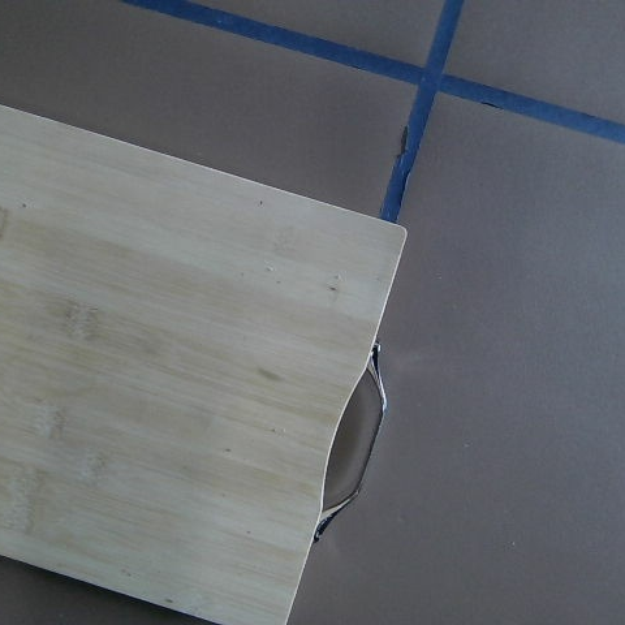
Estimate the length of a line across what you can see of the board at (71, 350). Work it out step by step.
True size ≈ 24.2 cm
Edges: (9, 556), (133, 146)
Size in pixels = sqrt((133 - 9)^2 + (556 - 146)^2) = 428 px
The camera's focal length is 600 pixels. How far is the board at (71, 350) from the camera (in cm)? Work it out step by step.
Depth = focal length * true size / size in pixels = 600 * 24.2 / 428 = 33.9 cm
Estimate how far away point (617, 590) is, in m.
0.342
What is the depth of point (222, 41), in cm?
34.4
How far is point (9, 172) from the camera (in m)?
0.338
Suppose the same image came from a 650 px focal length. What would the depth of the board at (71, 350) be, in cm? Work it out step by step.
Depth = focal length * true size / size in pixels = 650 * 24.2 / 428 = 36.8 cm
